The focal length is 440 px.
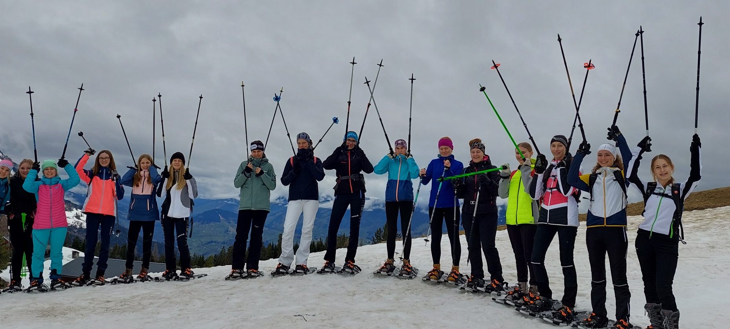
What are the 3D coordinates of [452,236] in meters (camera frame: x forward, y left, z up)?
(7.98, -1.55, -1.29)

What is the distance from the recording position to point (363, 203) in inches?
333

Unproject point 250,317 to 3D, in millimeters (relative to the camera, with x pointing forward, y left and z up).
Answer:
(5584, 1473, -1969)

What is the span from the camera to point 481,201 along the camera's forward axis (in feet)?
24.1

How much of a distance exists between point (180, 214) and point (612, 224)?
7095mm

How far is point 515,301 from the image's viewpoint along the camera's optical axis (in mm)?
6471

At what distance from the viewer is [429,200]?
27.4ft

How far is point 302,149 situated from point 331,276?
2530mm

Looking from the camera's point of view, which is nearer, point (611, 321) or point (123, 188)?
point (611, 321)

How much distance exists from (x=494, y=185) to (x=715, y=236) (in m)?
9.37

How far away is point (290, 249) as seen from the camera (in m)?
8.78

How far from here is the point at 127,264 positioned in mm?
8379

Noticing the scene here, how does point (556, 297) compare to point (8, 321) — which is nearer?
point (8, 321)

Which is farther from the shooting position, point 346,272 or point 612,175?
point 346,272

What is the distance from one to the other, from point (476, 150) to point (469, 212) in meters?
1.06

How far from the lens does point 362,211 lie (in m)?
8.64

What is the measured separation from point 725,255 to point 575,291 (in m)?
7.63

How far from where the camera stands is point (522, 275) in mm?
6866

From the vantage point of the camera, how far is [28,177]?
23.9ft

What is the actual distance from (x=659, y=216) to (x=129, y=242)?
27.5 ft

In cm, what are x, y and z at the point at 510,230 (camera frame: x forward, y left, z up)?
(731, -236, -107)
